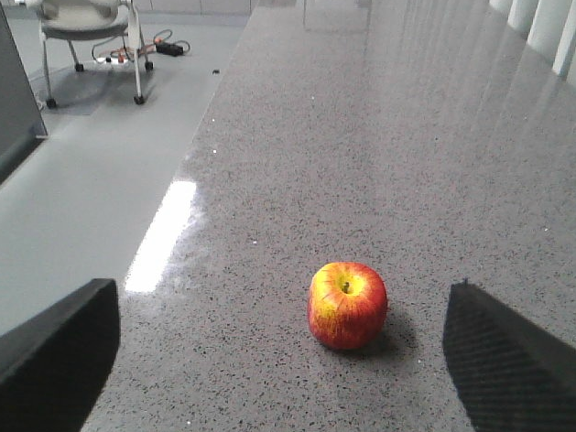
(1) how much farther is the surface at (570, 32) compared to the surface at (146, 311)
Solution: by 0.433 m
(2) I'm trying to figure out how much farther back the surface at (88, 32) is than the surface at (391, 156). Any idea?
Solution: Approximately 1.725 m.
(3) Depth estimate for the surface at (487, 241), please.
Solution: It's about 0.518 m away.
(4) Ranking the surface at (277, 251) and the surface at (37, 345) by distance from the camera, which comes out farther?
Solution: the surface at (277, 251)
